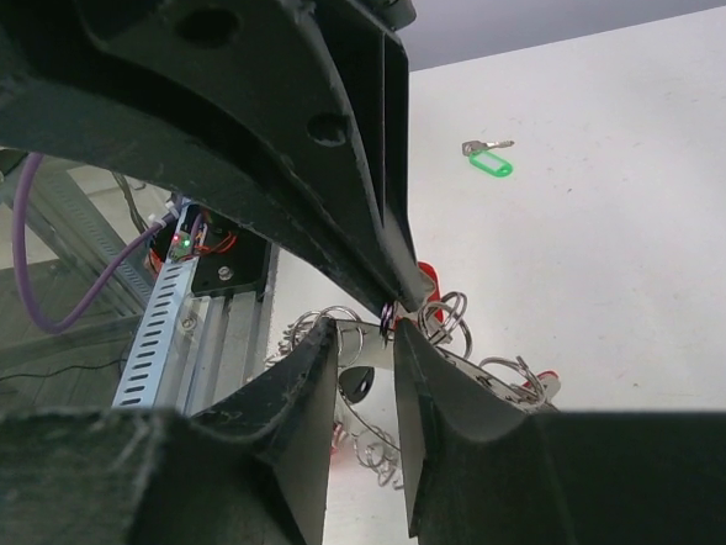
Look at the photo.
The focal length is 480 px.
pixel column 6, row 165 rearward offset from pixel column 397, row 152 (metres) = 0.549
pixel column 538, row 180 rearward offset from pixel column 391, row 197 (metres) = 0.302
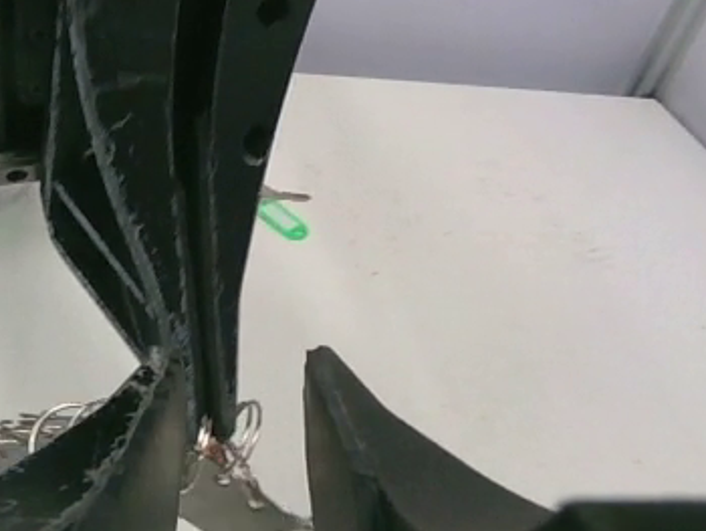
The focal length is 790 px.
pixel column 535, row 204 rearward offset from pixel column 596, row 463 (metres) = 0.203
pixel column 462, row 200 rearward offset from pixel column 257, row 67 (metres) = 0.505
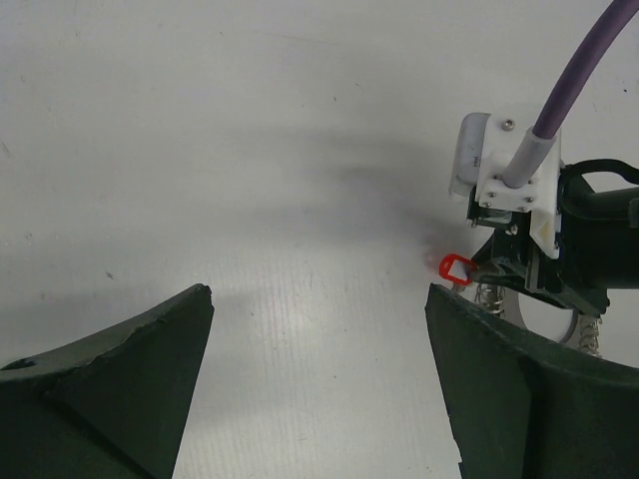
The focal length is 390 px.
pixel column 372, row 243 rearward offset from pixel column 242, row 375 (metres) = 0.054
